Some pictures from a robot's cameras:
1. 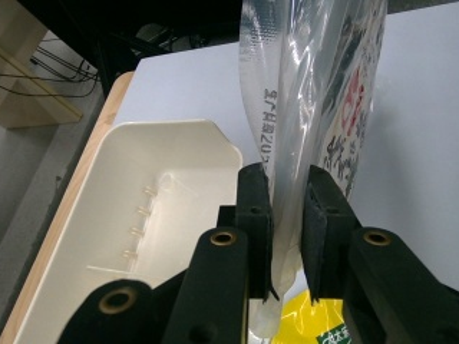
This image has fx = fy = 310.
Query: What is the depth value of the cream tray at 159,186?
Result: 380 mm
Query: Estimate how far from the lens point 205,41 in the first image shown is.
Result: 1513 mm
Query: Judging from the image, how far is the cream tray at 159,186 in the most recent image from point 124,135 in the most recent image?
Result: 80 mm
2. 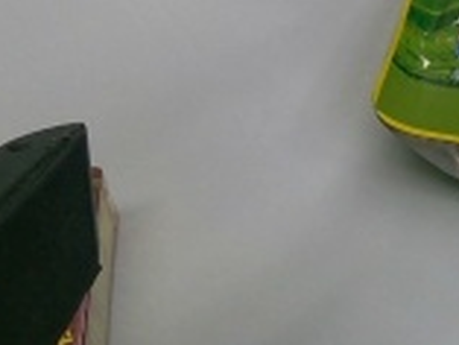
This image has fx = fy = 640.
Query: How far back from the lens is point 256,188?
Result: 191 mm
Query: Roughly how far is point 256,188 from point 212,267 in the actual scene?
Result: 28 mm
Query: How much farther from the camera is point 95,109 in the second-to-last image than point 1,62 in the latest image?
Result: 1388 mm
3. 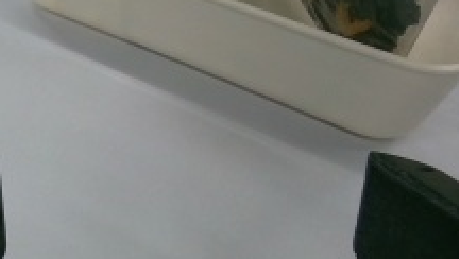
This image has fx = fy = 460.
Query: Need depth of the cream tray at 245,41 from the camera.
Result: 198 mm
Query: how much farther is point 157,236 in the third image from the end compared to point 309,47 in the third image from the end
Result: 266 mm
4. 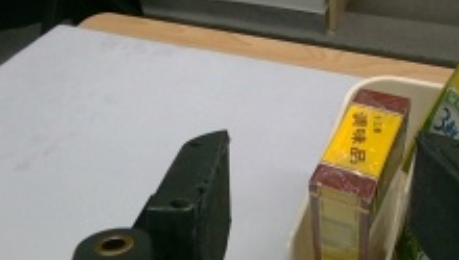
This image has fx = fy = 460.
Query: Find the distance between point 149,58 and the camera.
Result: 456 mm
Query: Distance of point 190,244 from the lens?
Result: 72 mm
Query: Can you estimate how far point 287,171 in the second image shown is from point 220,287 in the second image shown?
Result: 42 mm
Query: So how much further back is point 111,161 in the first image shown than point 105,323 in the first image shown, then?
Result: 278 mm
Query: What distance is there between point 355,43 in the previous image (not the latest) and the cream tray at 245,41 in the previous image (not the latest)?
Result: 43 mm
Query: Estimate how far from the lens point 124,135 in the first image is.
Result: 329 mm
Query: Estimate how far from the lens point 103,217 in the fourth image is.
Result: 323 mm
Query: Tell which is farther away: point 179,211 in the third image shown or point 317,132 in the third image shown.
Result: point 317,132 in the third image shown
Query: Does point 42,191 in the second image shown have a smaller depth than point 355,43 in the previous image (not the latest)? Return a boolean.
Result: true
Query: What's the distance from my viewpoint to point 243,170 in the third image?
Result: 196 mm
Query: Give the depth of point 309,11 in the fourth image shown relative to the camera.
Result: 1514 mm
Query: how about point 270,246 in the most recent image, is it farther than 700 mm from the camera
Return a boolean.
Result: false
